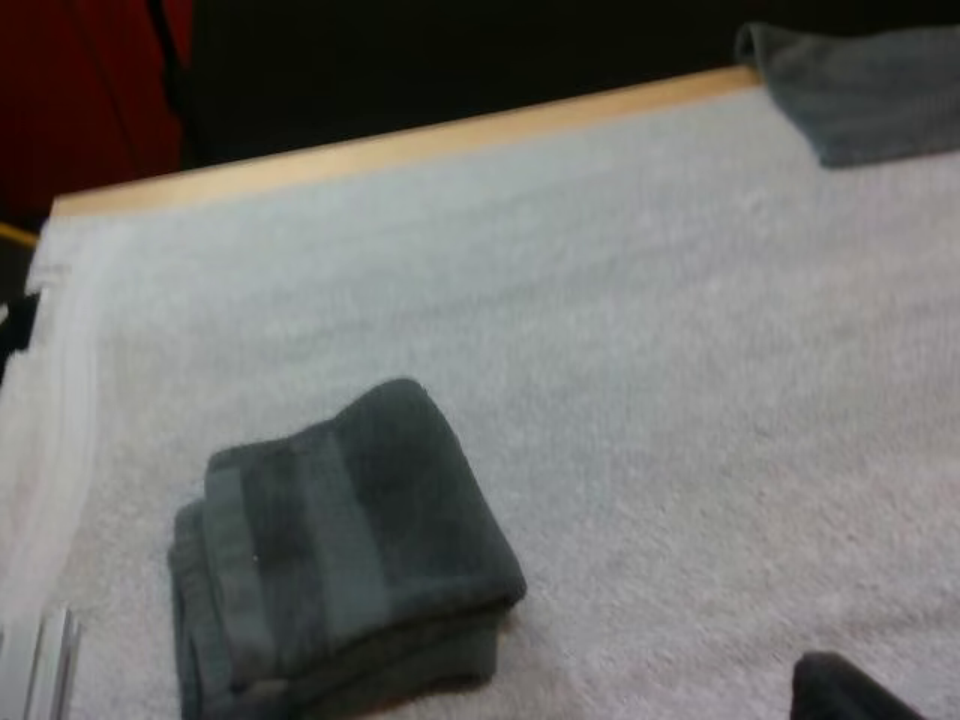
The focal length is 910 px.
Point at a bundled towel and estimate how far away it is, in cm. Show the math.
Pixel: (348, 578)
Endpoints: (176, 596), (492, 517)
Apparent span = sqrt((492 - 176)**2 + (596 - 517)**2) = 326 px
Real span ~ 15.3 cm
Distance from the camera = focal length * real span / apparent span = 910 * 15.3 / 326 = 42.7 cm
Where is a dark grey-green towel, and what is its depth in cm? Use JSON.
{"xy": [875, 98], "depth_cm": 65.2}
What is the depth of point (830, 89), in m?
0.667
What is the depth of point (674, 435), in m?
0.464
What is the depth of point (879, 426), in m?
0.456
